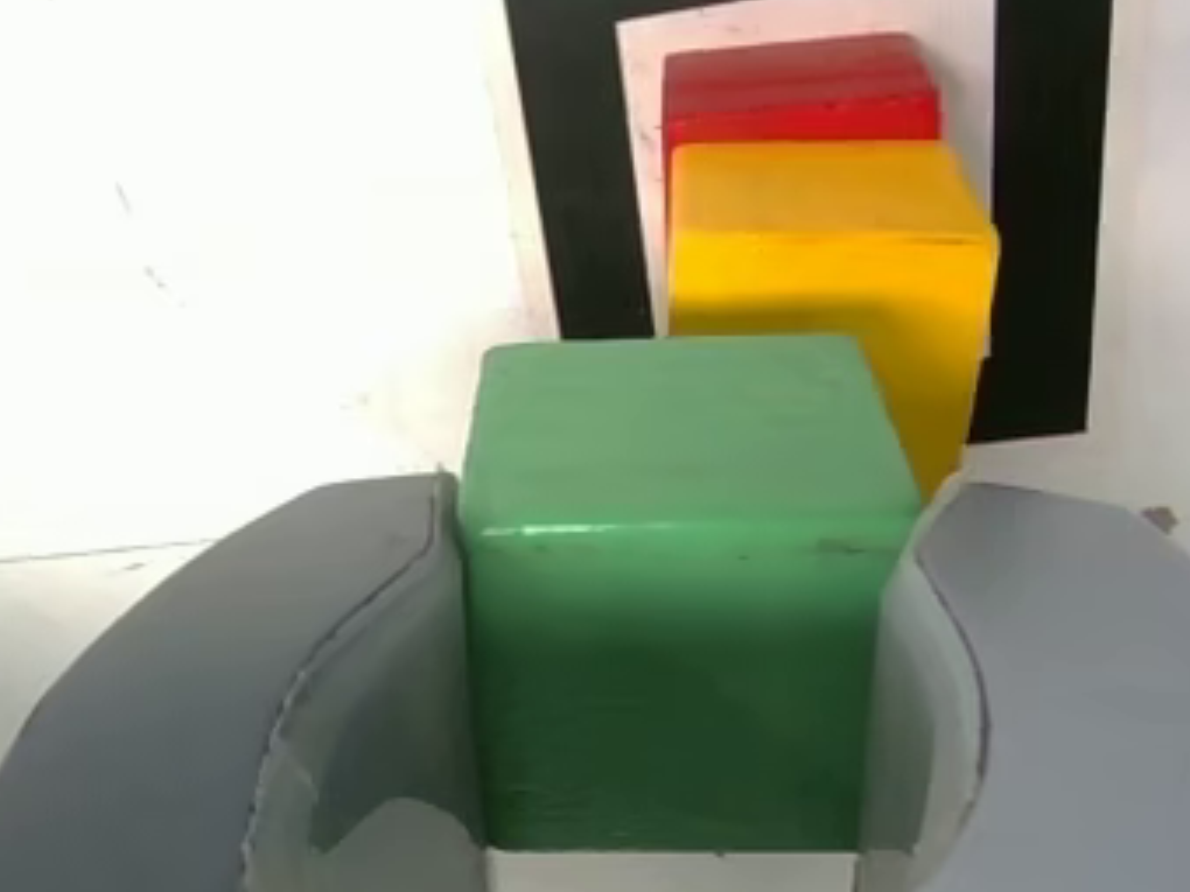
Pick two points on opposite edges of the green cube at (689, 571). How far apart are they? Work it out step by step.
True size ≈ 5.1 cm
Opposite edges: (689, 341), (689, 848)
Size in the image = 848 - 341 = 507 px
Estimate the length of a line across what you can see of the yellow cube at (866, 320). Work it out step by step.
True size ≈ 3.9 cm
Opposite edges: (670, 320), (988, 320)
Size in the image = 988 - 670 = 318 px
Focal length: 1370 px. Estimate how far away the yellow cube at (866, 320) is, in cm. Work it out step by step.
Depth = focal length * true size / size in the image = 1370 * 3.9 / 318 = 16.8 cm
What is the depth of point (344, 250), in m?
0.259
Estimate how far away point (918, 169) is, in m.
0.183
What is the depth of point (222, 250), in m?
0.262
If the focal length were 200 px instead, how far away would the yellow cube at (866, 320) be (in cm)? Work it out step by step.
Depth = focal length * true size / size in the image = 200 * 3.9 / 318 = 2.5 cm
